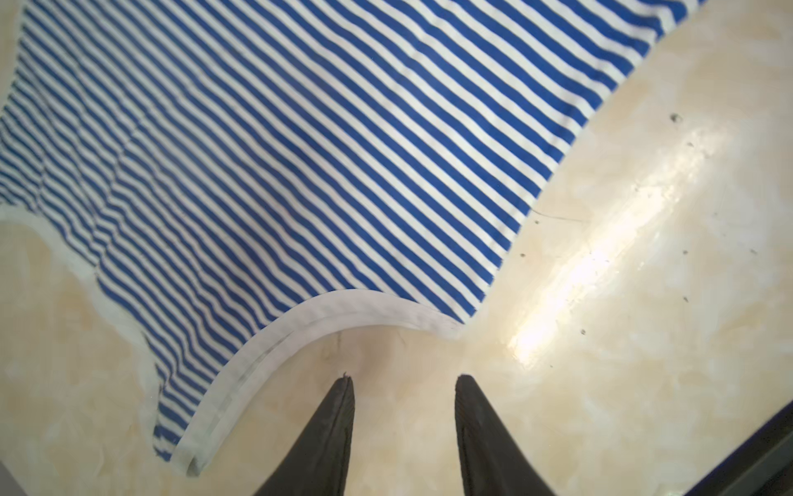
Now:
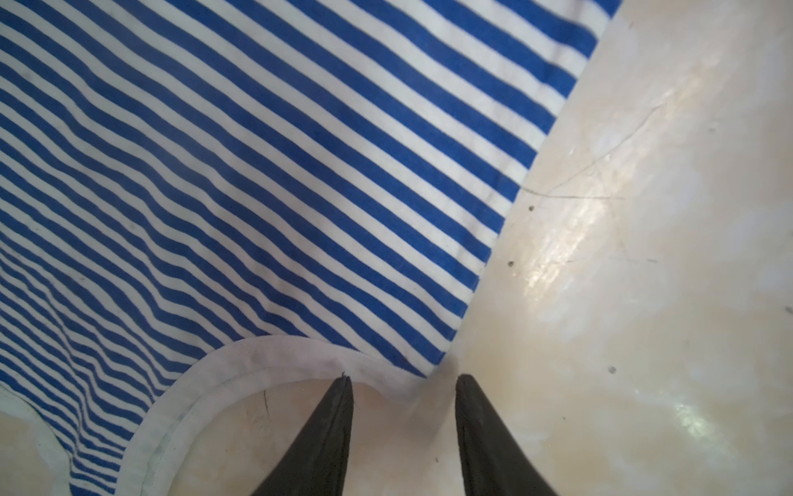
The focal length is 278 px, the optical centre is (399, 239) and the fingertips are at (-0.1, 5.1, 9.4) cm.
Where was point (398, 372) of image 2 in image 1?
[447, 319]
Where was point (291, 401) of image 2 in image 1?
[359, 343]
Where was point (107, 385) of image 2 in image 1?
[219, 319]
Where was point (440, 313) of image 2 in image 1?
[476, 280]
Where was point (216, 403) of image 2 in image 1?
[302, 338]
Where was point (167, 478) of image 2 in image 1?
[242, 404]
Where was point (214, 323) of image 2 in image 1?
[315, 278]
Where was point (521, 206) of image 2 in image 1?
[530, 221]
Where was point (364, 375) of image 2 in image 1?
[421, 321]
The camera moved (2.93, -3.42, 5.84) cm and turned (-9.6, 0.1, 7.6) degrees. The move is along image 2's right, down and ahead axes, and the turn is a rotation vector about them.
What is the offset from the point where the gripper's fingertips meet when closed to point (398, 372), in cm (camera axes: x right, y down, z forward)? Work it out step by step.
Same point in image 1: (447, 319)
Lens distortion: small
With the camera's turn undone = (447, 319) rotated by (9.6, -0.1, -7.6) degrees = (452, 264)
Disparity in y = 264 - 372 = -108 px
Pixels from centre = 264 - 239 = 25 px
Depth = (focal length * move down - pixels from centre * move ahead) / disparity = (278 * (-3.42) - 25 * 5.84) / (-108) = (-950.76 - 146) / (-108) = -1096.76 / (-108) = 10.2 cm
Right of the camera ~ 0.0 cm
Down from the camera ~ 4.6 cm
Offset = (right, down, depth) - fingertips = (0.0, 4.6, 10.2) - (-0.1, 5.1, 9.4) = (0.1, -0.5, 0.8) cm
Between the fingers? maybe
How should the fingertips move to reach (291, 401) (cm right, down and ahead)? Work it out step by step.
Same point in image 1: (359, 343)
Lens distortion: small
With the camera's turn undone = (359, 343) rotated by (9.6, -0.1, -7.6) degrees = (371, 297)
Disparity in y = 297 - 401 = -104 px
Pixels from centre = 297 - 239 = 58 px
Depth = (focal length * move down - pixels from centre * move ahead) / disparity = (278 * (-3.42) - 58 * 5.84) / (-104) = (-950.76 - 338.72) / (-104) = -1289.48 / (-104) = 12.4 cm
Right of the camera ~ -4.8 cm
Down from the camera ~ 6.8 cm
Offset = (right, down, depth) - fingertips = (-4.8, 6.8, 12.4) - (-0.1, 5.1, 9.4) = (-4.7, 1.7, 3.0) cm
Between the fingers? no
